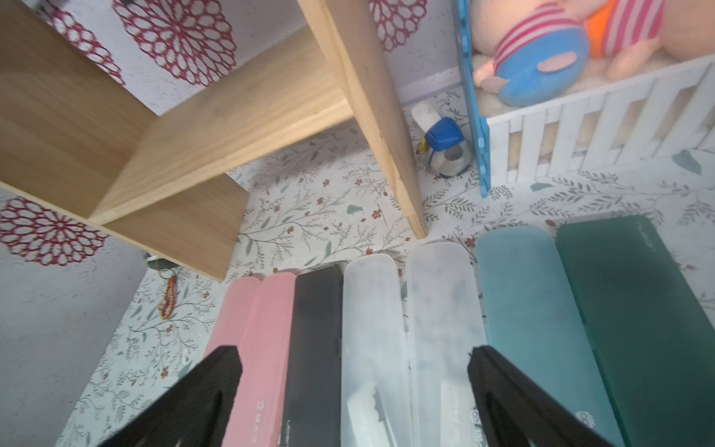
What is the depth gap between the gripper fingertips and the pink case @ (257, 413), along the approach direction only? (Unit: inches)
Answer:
4.5
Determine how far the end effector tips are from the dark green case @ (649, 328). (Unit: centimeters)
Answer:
25.5
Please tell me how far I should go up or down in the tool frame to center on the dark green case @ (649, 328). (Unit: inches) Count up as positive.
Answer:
-2.8
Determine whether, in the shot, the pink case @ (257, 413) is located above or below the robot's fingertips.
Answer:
below
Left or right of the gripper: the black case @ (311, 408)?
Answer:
left
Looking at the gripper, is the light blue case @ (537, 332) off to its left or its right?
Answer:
right
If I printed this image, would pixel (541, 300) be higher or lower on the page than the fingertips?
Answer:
higher
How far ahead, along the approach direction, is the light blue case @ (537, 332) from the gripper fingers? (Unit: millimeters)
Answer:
107
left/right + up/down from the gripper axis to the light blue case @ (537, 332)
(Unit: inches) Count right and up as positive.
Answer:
[6.8, -4.3]
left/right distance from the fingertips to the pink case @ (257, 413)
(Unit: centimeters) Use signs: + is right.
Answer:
-12.3
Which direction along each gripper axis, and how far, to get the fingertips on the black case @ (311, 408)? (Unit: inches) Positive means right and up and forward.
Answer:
[-1.9, -8.5, 3.9]
